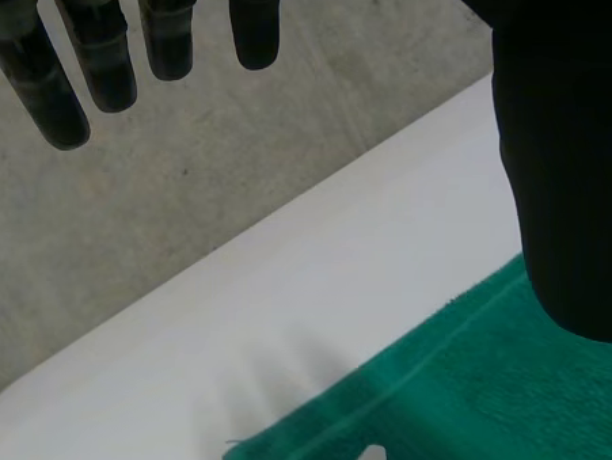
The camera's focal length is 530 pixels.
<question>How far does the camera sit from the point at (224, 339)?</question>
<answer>41.3 cm</answer>
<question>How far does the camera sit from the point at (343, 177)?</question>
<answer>65.1 cm</answer>
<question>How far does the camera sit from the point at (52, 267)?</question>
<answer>60.4 cm</answer>
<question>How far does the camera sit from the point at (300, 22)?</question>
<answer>64.6 cm</answer>
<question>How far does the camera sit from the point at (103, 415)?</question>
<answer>39.8 cm</answer>
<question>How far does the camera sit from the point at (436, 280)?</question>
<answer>34.9 cm</answer>
